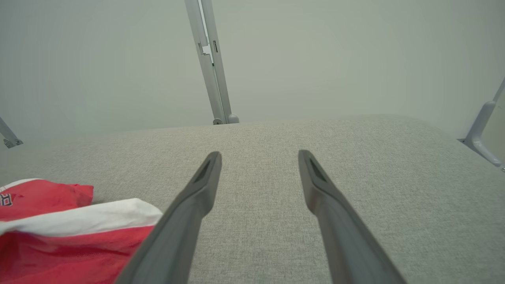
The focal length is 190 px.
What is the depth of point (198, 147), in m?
0.341
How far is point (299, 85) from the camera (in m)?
0.667
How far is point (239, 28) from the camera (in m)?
0.587
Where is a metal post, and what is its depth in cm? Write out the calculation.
Pixel: (209, 67)
Edges: (200, 64), (221, 59)
Size in the image = sqrt((221 - 200)**2 + (64 - 59)**2) = 22 px
Actual size ~ 7.2 cm
Distance = focal length * actual size / size in the image = 190 * 7.2 / 22 = 62.2 cm
